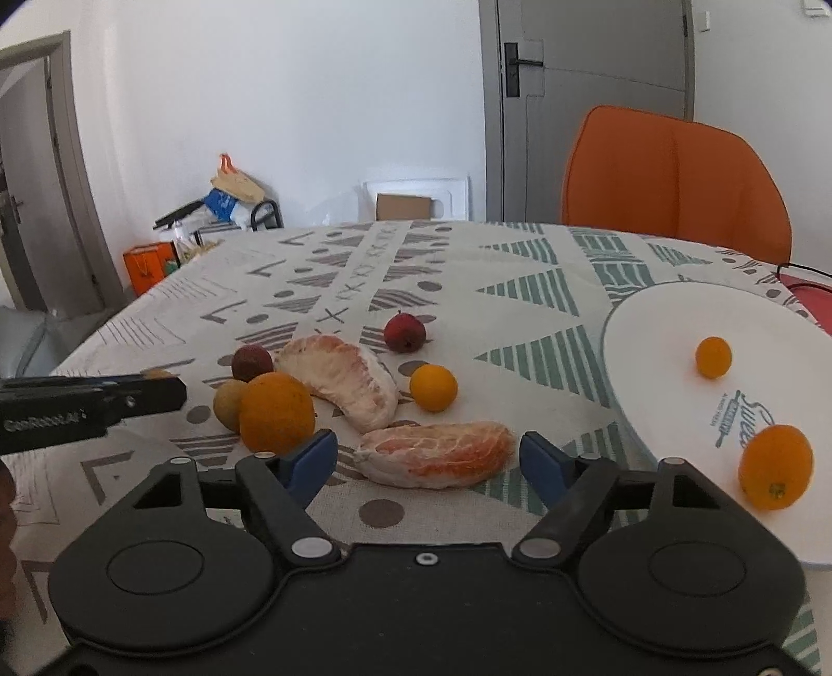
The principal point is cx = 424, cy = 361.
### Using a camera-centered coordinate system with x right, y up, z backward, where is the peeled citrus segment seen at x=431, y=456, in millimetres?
(2, -44, -148)

